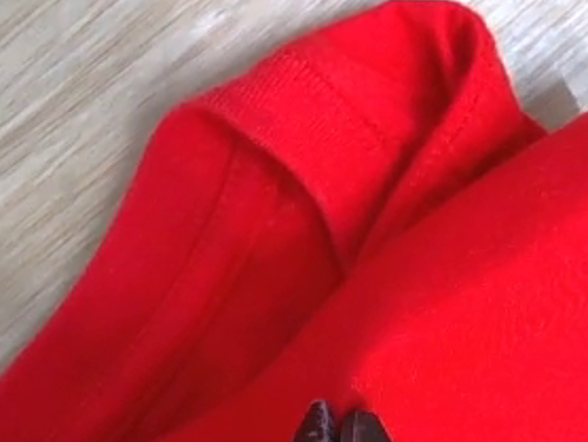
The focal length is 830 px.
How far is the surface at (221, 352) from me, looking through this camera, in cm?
16

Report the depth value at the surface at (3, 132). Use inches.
6

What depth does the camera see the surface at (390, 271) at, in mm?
151

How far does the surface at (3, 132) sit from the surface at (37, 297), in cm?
3

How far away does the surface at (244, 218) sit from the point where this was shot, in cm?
16

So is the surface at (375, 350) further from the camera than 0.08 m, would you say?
yep

